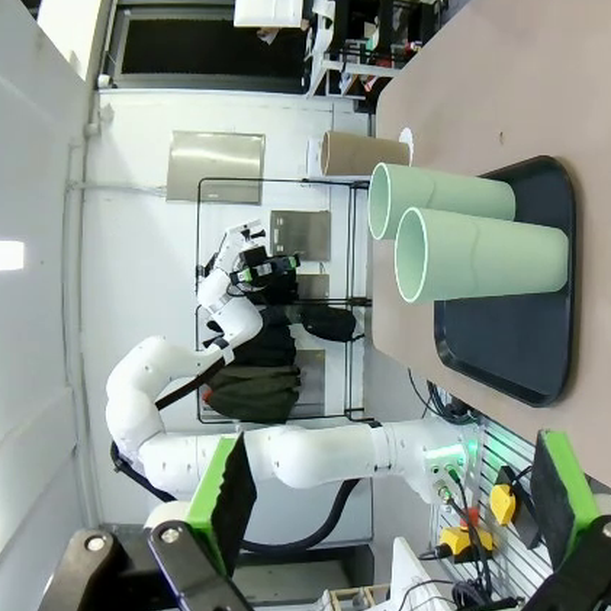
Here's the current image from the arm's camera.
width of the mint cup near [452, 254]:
7.1 centimetres
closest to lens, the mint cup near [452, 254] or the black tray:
the mint cup
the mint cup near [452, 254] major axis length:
17.0 centimetres
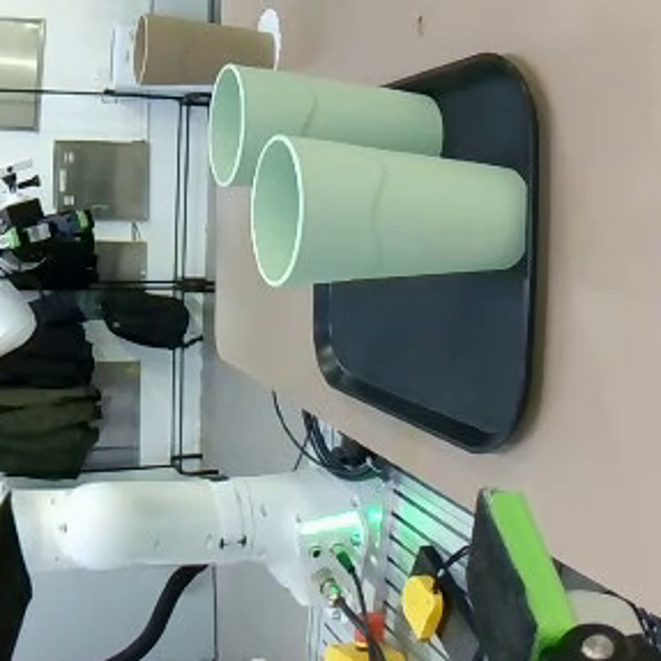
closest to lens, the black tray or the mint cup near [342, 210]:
the mint cup
